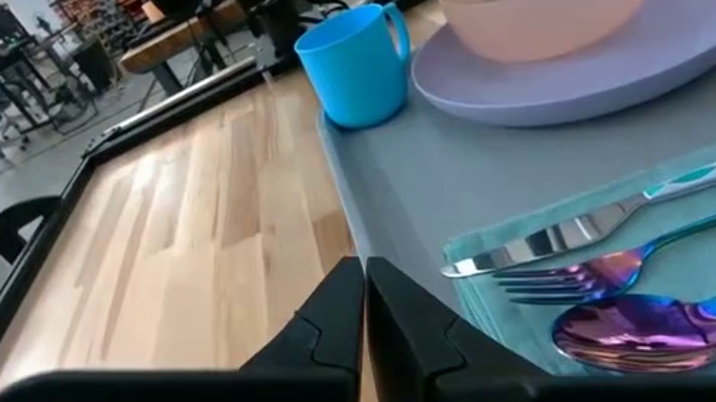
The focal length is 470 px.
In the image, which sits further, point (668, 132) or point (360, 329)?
point (668, 132)

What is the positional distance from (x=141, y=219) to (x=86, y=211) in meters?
0.142

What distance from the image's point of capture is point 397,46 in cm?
50.9

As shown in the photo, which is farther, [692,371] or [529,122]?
[529,122]

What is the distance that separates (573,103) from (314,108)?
311mm

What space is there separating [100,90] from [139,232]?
16.174 feet

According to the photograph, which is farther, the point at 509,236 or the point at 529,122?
the point at 529,122

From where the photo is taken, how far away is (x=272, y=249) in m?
0.361

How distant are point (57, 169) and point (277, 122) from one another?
12.256 feet

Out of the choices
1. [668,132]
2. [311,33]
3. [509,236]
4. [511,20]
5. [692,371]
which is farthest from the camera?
[311,33]

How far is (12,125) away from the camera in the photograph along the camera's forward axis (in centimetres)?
422.3

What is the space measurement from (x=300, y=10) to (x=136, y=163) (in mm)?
329

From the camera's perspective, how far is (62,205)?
584 mm

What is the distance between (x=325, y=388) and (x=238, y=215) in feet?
1.321

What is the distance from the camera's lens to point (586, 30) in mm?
374

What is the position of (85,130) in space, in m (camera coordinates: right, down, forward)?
(-2.524, -0.649, 4.100)

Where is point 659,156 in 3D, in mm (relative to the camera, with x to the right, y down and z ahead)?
(173, -26, 276)

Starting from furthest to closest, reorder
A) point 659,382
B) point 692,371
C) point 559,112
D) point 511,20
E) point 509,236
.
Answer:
point 511,20, point 559,112, point 509,236, point 692,371, point 659,382

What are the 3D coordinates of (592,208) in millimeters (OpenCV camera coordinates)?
(129, 4, 264)

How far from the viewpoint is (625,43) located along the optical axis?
37.6 centimetres

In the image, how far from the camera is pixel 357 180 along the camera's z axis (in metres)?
0.379

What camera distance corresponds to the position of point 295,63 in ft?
2.263

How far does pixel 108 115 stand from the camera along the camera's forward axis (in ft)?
13.750
